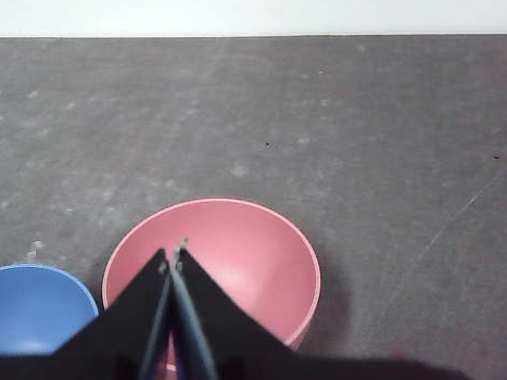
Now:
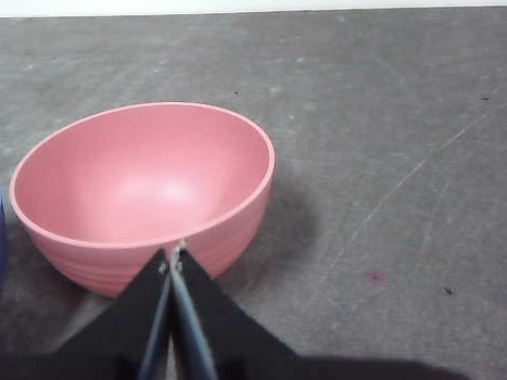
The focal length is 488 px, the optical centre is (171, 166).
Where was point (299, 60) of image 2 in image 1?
[323, 102]
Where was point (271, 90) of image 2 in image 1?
[300, 141]
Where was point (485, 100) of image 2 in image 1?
[496, 159]
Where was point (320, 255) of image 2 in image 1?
[355, 335]
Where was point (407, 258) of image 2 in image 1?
[427, 339]
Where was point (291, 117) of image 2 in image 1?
[320, 176]
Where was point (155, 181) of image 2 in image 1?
[209, 260]
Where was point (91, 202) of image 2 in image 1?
hidden
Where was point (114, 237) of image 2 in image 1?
hidden
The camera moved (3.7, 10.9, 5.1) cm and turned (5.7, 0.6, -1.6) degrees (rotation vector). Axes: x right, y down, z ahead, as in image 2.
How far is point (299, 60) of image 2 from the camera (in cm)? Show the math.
In image 1: (323, 102)
Lens distortion: small
Without the rotation = (323, 102) rotated by (-5.7, -0.6, 1.6) degrees = (317, 155)
Shift in y = 155 - 60 = 95 px
Pixels from centre = 155 - 166 = -11 px
Depth = (focal length * move down - pixels from centre * move ahead) / shift = (488 * 10.9 - (-11) * 5.1) / 95 = (5319.2 - (-56.1)) / 95 = 5375.3 / 95 = 56.6 cm
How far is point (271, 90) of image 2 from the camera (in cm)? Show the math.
In image 1: (300, 141)
Lens distortion: small
Without the rotation = (300, 141) rotated by (-5.7, -0.6, 1.6) degrees = (295, 193)
Shift in y = 193 - 90 = 103 px
Pixels from centre = 193 - 166 = 27 px
Depth = (focal length * move down - pixels from centre * move ahead) / shift = (488 * 10.9 - 27 * 5.1) / 103 = (5319.2 - 137.7) / 103 = 5181.5 / 103 = 50.3 cm
